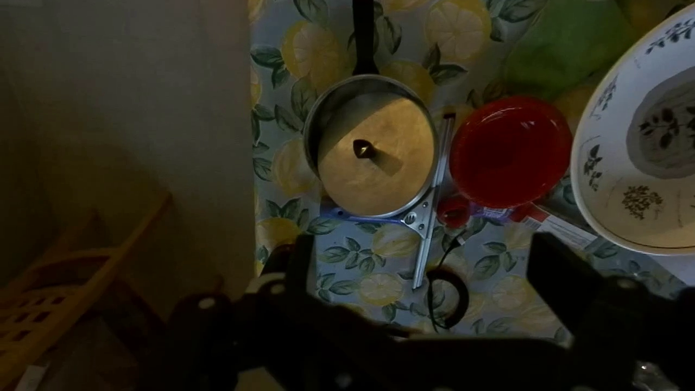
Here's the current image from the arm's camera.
**Question:** Which of the two, the pot located at column 329, row 106 or the spot at pixel column 36, row 50, is further from the camera?
**Answer:** The spot at pixel column 36, row 50

**Question:** Determine the distance from the spot at pixel column 119, row 105 to the spot at pixel column 4, row 184. Round it.
**Answer:** 0.50 meters

**Question:** Tell me how far into the scene the spot at pixel column 492, row 123 sits, measured from the camera. Round it.
**Answer:** 0.49 meters

